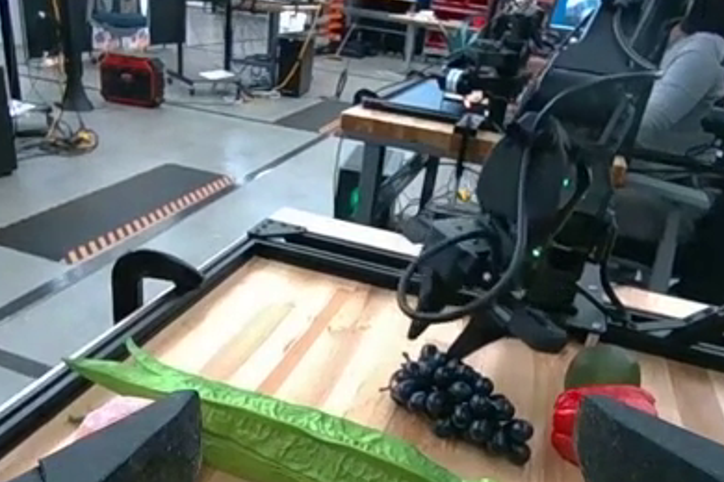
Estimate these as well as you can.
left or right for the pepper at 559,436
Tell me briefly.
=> Right.
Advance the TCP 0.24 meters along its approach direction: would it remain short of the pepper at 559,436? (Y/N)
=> Y
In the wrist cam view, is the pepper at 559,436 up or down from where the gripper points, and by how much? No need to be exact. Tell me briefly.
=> 0.20 meters down in the tool frame.
